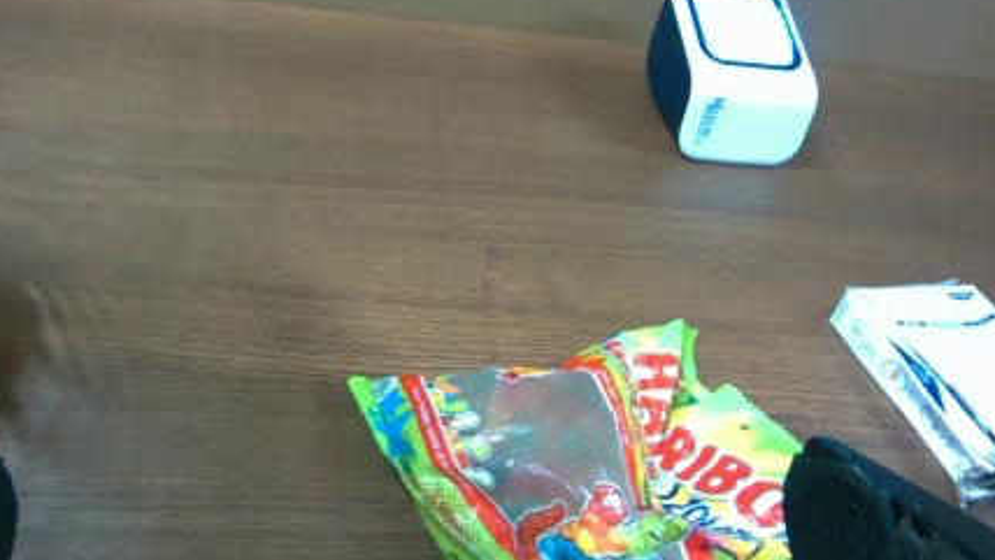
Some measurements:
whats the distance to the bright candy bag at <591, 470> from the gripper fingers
19.5 cm
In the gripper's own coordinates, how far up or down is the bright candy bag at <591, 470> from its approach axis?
12.8 cm down
